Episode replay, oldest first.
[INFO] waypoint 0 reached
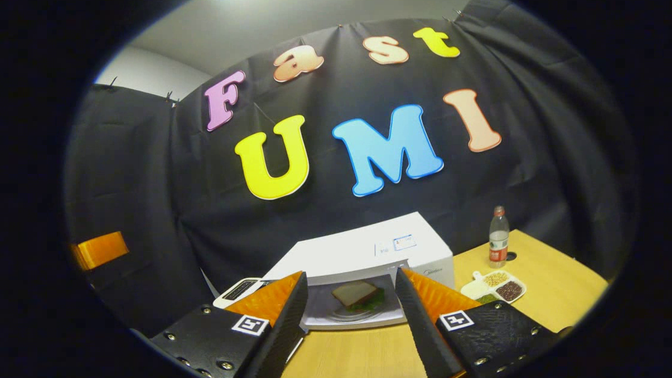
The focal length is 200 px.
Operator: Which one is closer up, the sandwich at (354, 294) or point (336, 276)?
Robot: point (336, 276)
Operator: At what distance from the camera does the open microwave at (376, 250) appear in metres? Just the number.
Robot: 0.40
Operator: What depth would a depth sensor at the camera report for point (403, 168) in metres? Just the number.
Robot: 0.64
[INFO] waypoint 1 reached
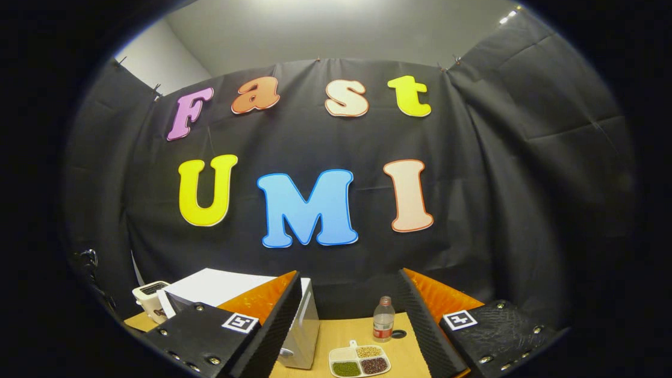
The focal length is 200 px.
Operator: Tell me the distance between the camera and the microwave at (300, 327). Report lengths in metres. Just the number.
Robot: 0.34
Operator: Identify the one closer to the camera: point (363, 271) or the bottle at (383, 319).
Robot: bottle at (383, 319)
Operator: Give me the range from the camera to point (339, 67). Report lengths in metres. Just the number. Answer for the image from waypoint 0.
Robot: 0.66
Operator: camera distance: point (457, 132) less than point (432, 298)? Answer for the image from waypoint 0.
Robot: No.
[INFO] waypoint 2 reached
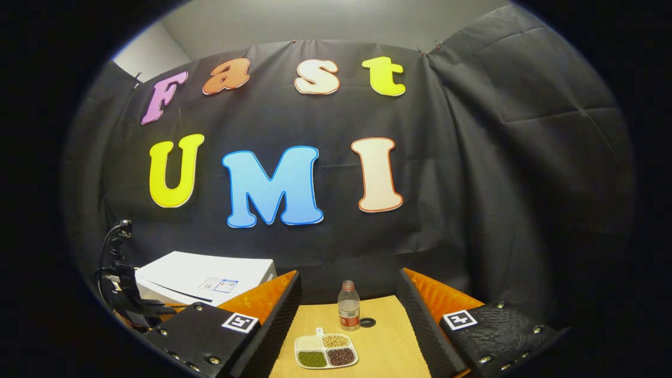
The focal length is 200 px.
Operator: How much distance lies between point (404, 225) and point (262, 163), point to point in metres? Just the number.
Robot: 0.58
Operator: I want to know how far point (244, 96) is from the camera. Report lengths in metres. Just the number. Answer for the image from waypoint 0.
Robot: 0.71
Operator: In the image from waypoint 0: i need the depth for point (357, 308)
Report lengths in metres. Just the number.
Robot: 0.41
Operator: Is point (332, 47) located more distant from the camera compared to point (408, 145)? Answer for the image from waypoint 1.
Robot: Yes.
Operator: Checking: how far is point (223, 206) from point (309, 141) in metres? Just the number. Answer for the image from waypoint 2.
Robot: 0.41
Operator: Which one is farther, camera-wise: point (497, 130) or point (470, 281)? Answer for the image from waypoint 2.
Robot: point (470, 281)
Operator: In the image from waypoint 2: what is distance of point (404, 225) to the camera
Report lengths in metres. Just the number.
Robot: 0.69
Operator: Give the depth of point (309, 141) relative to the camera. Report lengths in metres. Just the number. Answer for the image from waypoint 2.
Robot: 0.67
